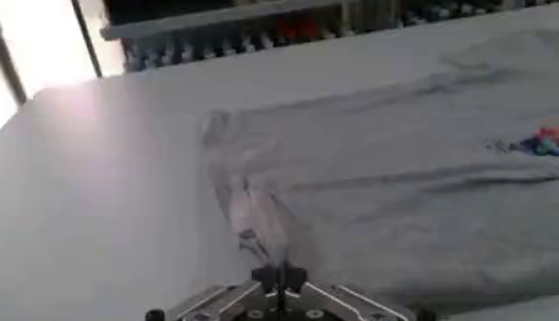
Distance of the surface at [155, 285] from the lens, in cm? 28cm
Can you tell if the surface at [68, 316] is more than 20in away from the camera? No
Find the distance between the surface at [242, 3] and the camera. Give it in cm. 138cm
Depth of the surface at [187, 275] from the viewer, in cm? 28cm
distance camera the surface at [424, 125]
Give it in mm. 423mm
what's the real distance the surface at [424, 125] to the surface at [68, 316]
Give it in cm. 36cm
